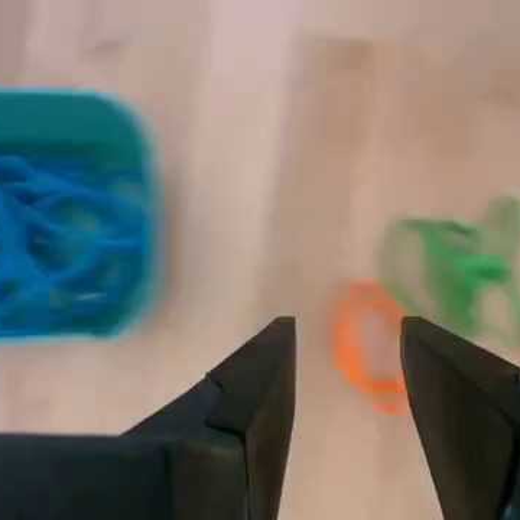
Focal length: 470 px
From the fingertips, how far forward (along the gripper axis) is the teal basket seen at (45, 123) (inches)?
4.6 in forward.
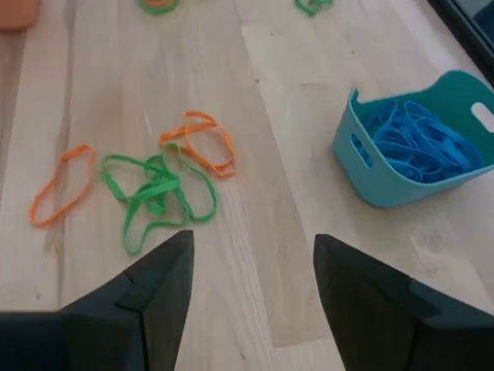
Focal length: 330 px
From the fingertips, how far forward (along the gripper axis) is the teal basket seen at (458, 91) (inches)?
9.4 in forward.
